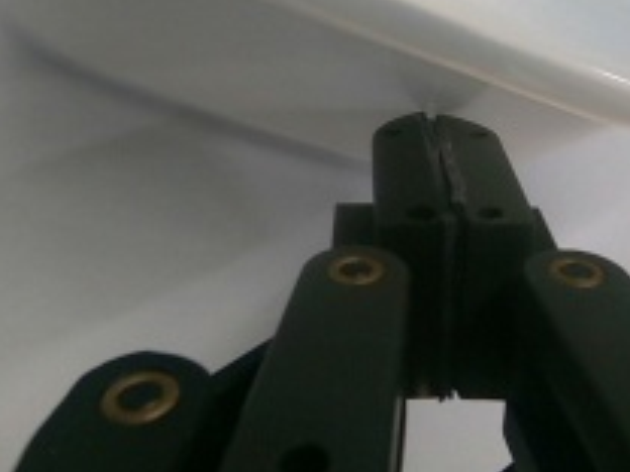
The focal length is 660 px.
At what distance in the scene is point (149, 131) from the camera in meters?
0.124

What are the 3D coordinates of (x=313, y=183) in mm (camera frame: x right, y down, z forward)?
(0, -11, 133)

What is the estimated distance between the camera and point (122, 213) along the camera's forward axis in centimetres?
12.0

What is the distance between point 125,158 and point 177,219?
0.014 m

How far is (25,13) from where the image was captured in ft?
0.397

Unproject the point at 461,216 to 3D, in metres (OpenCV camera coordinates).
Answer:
(0.019, -0.003, 0.084)

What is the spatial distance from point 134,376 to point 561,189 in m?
0.120

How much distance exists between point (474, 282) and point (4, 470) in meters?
0.077

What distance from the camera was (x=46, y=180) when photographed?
11.7 centimetres

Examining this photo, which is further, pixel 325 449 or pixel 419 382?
pixel 419 382

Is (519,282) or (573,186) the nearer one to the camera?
(519,282)

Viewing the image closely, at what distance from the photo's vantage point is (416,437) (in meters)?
0.130

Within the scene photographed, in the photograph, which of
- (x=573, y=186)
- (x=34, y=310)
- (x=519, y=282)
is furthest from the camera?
(x=573, y=186)

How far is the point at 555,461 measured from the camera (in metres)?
0.070

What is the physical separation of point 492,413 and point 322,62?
0.262 ft

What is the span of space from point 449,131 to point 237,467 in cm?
7.5

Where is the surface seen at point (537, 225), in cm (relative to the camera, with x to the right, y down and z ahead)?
(3.1, -0.1, 9.0)

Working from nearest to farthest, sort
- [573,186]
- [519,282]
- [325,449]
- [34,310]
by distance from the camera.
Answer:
[325,449] < [519,282] < [34,310] < [573,186]

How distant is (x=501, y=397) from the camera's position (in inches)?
3.38

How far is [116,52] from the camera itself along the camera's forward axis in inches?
4.93

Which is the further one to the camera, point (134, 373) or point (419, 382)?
point (419, 382)

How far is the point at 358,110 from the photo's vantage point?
133 millimetres

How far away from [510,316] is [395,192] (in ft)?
0.076
